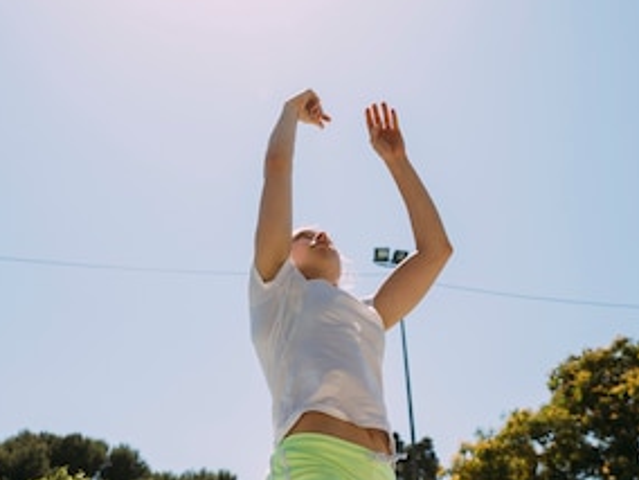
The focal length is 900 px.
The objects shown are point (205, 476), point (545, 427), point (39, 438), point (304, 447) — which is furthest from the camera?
point (205, 476)

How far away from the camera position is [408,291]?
109 inches

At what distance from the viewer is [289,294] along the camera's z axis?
7.97 feet

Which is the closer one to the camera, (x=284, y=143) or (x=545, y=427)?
(x=284, y=143)

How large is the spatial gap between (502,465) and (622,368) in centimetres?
327

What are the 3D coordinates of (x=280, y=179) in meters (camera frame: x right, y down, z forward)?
(-0.11, -0.17, 2.44)

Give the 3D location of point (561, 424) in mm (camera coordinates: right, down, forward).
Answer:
(4976, 3793, 18909)

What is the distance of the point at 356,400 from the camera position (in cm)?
230

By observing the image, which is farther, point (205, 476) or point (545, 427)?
point (205, 476)

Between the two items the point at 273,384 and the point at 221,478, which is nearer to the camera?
the point at 273,384

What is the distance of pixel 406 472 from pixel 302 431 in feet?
145

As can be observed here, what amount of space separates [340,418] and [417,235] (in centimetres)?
75

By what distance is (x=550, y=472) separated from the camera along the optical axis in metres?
18.6

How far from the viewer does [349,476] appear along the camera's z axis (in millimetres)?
2170

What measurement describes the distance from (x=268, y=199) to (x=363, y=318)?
0.42 metres

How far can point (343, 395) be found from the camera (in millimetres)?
2279

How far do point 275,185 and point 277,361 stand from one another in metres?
0.47

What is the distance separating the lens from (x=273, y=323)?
7.97ft

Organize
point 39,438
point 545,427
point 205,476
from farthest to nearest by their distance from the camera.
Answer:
point 205,476
point 39,438
point 545,427

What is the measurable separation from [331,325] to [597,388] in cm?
1795

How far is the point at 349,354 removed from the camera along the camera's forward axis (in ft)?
7.71

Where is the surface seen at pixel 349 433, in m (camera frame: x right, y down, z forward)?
(0.07, 0.48, 2.26)

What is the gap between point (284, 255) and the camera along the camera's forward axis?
2442mm
